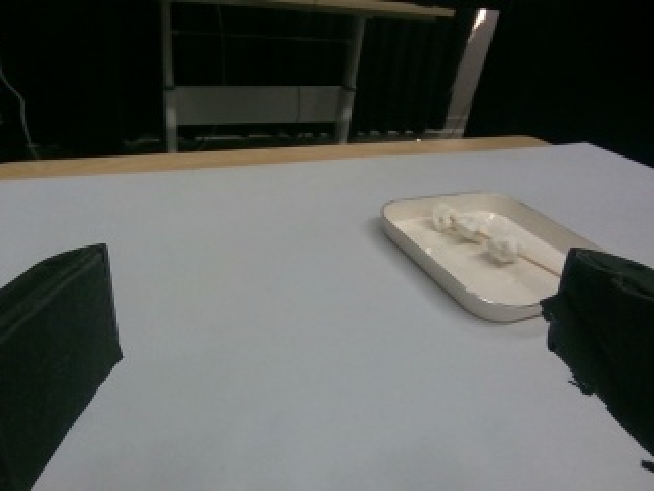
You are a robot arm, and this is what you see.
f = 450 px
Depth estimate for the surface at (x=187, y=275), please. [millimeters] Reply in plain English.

The distance from the camera to the surface at (x=187, y=275) is 297 millimeters.

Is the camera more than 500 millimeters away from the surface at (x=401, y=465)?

No.

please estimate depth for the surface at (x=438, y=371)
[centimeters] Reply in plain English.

In this image, the depth of the surface at (x=438, y=371) is roughly 25.6 centimeters.

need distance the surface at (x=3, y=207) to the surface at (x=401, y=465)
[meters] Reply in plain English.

Measured in 3D, the distance from the surface at (x=3, y=207) to the surface at (x=401, y=465) is 0.348 meters.

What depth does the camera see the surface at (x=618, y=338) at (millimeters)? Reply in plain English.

The camera sees the surface at (x=618, y=338) at a depth of 75 millimeters.

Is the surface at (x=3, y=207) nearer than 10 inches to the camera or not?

No.

